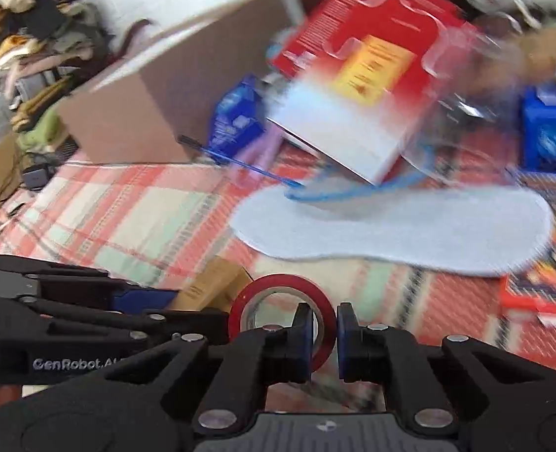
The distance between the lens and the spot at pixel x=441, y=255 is 0.18 m.
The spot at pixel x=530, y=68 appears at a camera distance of 0.16 m.
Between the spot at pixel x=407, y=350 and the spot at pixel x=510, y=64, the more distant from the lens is the spot at pixel x=510, y=64.
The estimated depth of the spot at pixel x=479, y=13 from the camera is 0.24 m.
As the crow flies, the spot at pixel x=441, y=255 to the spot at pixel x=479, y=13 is 0.23 m.
